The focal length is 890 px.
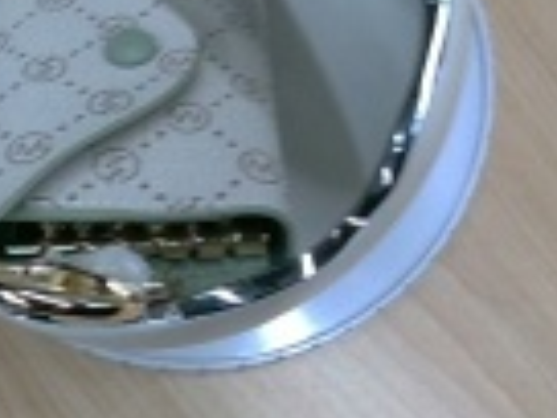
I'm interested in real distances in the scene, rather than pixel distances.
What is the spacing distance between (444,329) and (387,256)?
1.20 inches

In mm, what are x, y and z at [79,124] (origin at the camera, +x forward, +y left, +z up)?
(163, 37, 15)

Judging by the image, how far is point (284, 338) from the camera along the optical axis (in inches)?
9.16

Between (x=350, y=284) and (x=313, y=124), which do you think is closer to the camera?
(x=313, y=124)

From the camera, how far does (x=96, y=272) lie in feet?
0.479

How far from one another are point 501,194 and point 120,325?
14.8 centimetres

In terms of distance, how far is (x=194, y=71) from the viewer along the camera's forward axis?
177mm

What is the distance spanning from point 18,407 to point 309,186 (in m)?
0.107

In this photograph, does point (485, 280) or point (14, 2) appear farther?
point (485, 280)

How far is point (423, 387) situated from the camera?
249 mm

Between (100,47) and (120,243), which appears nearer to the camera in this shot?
(120,243)

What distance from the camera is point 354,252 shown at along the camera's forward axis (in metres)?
0.168

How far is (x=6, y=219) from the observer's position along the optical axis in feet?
0.507

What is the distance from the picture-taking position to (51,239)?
0.156m

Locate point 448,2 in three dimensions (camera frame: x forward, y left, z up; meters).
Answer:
(0.155, -0.029, 0.035)

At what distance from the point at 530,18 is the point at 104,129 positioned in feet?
0.543

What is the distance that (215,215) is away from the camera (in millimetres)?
161

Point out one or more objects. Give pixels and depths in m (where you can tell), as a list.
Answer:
- white bowl (460, 124)
- small patterned pouch (145, 108): 0.167 m
